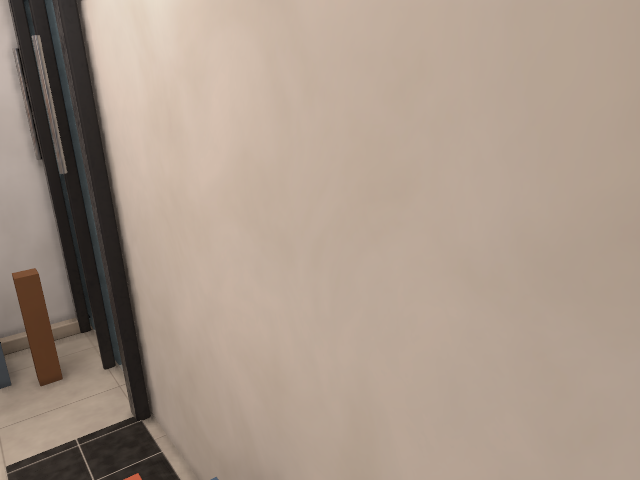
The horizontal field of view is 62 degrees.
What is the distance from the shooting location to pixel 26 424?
2263 mm

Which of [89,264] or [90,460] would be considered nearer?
[90,460]

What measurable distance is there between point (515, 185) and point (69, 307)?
3.04m

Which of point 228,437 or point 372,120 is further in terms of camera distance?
point 228,437

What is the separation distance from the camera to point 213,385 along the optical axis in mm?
1515

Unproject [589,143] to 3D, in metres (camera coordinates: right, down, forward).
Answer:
(0.242, -0.087, 0.482)

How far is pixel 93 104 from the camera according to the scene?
187.3 cm

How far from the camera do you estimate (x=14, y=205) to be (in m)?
2.81

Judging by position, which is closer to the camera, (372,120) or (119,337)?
(372,120)

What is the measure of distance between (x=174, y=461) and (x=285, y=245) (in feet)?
4.49

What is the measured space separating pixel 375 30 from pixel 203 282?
896mm

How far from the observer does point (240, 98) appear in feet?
3.31

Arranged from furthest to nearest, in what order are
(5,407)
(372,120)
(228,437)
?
1. (5,407)
2. (228,437)
3. (372,120)

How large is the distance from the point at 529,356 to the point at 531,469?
0.14 metres

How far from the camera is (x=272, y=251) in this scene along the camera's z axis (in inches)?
40.85

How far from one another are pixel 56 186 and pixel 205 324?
1.83 metres

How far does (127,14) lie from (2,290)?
2.05 m

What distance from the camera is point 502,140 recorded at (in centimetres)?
55.6

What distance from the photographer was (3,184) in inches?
108.80

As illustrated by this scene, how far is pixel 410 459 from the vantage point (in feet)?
2.67

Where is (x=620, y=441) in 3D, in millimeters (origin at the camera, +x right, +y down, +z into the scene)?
(292, 196, 521)

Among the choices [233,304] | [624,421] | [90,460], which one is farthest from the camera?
[90,460]

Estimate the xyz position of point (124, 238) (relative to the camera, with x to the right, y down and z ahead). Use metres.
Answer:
(-0.731, -0.006, 2.003)
